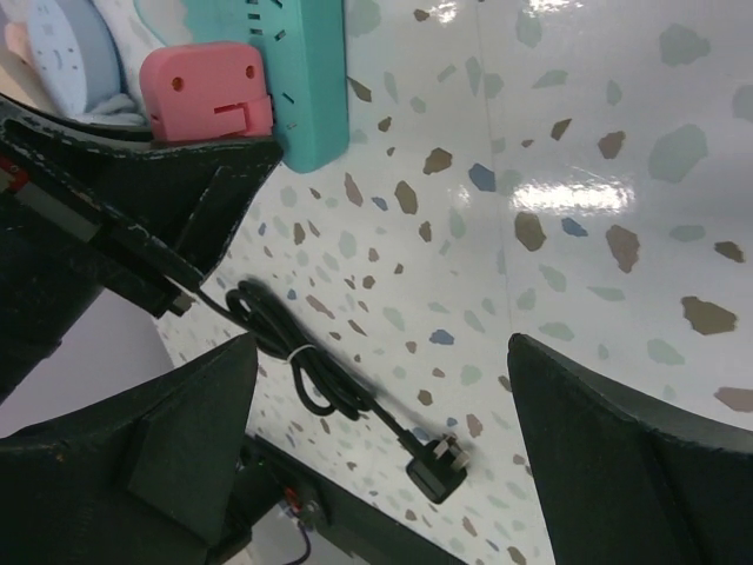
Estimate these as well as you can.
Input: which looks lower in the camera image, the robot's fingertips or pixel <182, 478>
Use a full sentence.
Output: Pixel <182, 478> is lower in the camera image.
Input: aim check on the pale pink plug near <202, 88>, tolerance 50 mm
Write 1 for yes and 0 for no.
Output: 0
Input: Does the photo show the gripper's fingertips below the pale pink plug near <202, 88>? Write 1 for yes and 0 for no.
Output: 1.
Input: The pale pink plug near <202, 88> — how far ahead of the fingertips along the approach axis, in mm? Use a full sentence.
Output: The forward distance from the fingertips along the gripper's pointing direction to the pale pink plug near <202, 88> is 111 mm.
